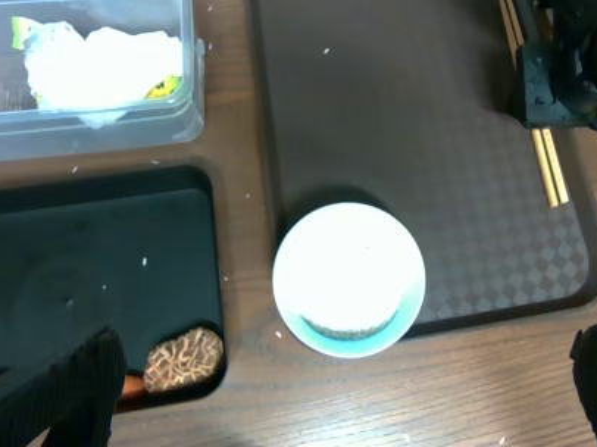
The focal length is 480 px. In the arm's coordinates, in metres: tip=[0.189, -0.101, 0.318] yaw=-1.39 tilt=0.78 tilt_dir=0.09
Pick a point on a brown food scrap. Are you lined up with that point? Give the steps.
Brown food scrap: pixel (184, 358)
Spot straight below the gripper: (315, 343)
Gap right in the image ≈ -0.103 m
Gap up in the image ≈ -0.013 m
Image right, in the arm's axes = (cos(yaw), sin(yaw)) = (cos(-1.39), sin(-1.39)) = (0.180, -0.984)
Image up, in the arm's axes = (-sin(yaw), cos(yaw)) = (0.984, 0.180)
Move = gap right × image right + gap up × image up = -0.103 × (0.180, -0.984) + (-0.013) × (0.984, 0.180) = (-0.031, 0.099) m
Target = tip + move = (0.189, -0.101) + (-0.031, 0.099) = (0.158, -0.002) m
Distance to move = √((-0.031)² + 0.099²) = 0.104 m
Lined up (within 0.02 m)? 0.104 ≥ 0.02, so no
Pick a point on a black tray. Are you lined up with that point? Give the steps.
Black tray: pixel (40, 271)
Spot straight below the gripper: (315, 343)
Gap right in the image ≈ -0.237 m
Gap up in the image ≈ 0.055 m
Image right, in the arm's axes = (cos(yaw), sin(yaw)) = (cos(-1.39), sin(-1.39)) = (0.180, -0.984)
Image up, in the arm's axes = (-sin(yaw), cos(yaw)) = (0.984, 0.180)
Move = gap right × image right + gap up × image up = -0.237 × (0.180, -0.984) + 0.055 × (0.984, 0.180) = (0.011, 0.243) m
Target = tip + move = (0.189, -0.101) + (0.011, 0.243) = (0.200, 0.142) m
Distance to move = √(0.011² + 0.243²) = 0.243 m
Lined up (within 0.02 m)? 0.243 ≥ 0.02, so no
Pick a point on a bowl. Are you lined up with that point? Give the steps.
Bowl: pixel (349, 275)
Spot straight below the gripper: (315, 343)
Gap right in the image ≈ 0.028 m
Gap up in the image ≈ 0.056 m
Image right, in the arm's axes = (cos(yaw), sin(yaw)) = (cos(-1.39), sin(-1.39)) = (0.180, -0.984)
Image up, in the arm's axes = (-sin(yaw), cos(yaw)) = (0.984, 0.180)
Move = gap right × image right + gap up × image up = 0.028 × (0.180, -0.984) + 0.056 × (0.984, 0.180) = (0.060, -0.017) m
Target = tip + move = (0.189, -0.101) + (0.060, -0.017) = (0.249, -0.118) m
Distance to move = √(0.060² + (-0.017)²) = 0.062 m
Lined up (within 0.02 m)? 0.062 ≥ 0.02, so no
